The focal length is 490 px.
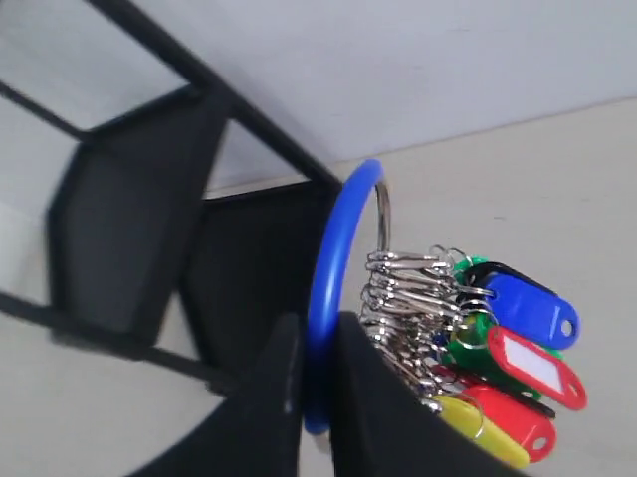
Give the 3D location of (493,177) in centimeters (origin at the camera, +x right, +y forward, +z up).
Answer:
(14.6, 40.8, 3.4)

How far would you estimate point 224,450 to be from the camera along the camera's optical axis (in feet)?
0.21

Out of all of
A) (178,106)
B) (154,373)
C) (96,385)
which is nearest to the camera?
(178,106)

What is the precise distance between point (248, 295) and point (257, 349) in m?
0.07

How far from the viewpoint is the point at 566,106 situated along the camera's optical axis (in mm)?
387

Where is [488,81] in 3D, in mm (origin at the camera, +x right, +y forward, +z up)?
(133, 383, 106)

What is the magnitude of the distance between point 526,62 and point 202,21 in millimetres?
251

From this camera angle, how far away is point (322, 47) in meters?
0.39

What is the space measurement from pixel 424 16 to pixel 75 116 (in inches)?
17.72

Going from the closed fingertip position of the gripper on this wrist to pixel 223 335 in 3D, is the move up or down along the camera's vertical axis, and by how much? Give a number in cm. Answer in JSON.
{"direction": "down", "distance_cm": 8.7}

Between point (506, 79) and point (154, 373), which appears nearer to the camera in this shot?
point (506, 79)

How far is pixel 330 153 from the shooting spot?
20.75 inches

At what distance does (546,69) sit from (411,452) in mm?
360

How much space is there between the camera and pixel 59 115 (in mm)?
603

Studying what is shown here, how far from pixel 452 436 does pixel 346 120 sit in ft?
1.37

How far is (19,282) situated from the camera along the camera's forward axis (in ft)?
2.69

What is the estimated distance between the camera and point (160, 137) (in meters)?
0.41

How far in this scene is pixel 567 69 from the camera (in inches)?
13.93

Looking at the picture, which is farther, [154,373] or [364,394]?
[154,373]

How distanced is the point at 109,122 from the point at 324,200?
0.791 feet

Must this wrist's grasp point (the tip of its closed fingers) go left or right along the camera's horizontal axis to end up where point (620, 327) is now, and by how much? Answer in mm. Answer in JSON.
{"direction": "right", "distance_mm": 183}

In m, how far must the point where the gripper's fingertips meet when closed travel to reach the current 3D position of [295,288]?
0.35

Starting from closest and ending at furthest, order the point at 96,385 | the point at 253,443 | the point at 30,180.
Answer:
1. the point at 253,443
2. the point at 96,385
3. the point at 30,180

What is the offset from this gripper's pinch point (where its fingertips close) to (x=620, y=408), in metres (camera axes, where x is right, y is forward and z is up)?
(0.171, 0.158, -0.075)

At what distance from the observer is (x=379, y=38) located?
0.37 m

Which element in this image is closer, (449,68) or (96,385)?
(449,68)

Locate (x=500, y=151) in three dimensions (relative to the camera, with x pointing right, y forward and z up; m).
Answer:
(0.155, 0.417, 0.057)
